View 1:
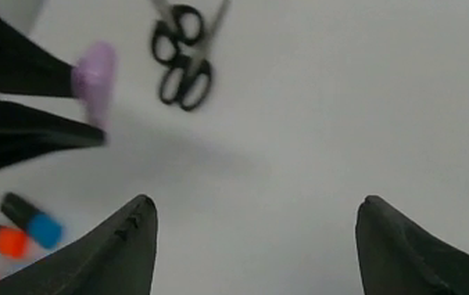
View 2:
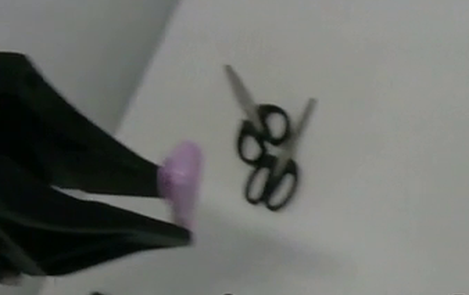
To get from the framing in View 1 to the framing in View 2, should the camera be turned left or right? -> left
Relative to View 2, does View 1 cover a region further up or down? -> down
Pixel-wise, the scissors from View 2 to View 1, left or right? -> left
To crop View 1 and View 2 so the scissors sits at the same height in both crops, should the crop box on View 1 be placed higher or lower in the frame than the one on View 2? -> higher
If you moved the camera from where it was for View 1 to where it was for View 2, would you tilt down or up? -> up
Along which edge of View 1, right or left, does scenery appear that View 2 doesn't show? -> right
